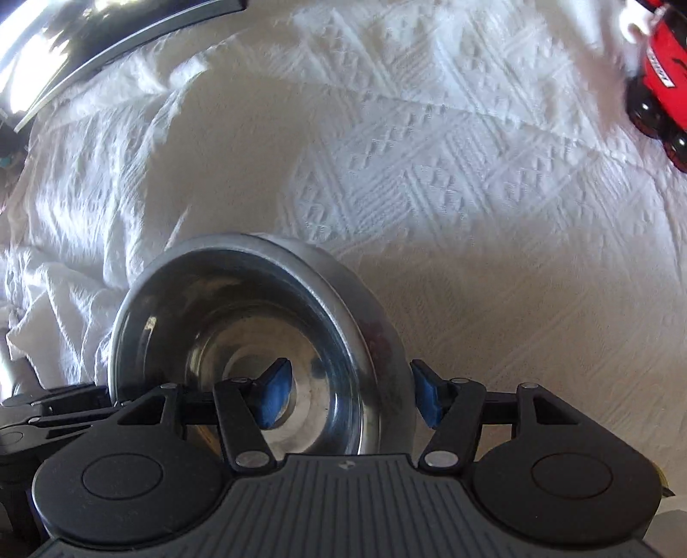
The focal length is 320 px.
**If I drew a straight line from the surface at (178,401) to the surface at (378,205), how long would it be? Roughly is fine. Tell me briefly.**
Best guess: 16 centimetres.

**Depth reading at the surface at (323,228)? Roughly is fine. Tell me briefly.**
Roughly 21 centimetres.

**Estimate how far from the lens the white cloth at (472,171) is. Roughly is fine. Answer in a sentence.**
It's roughly 18 centimetres from the lens.

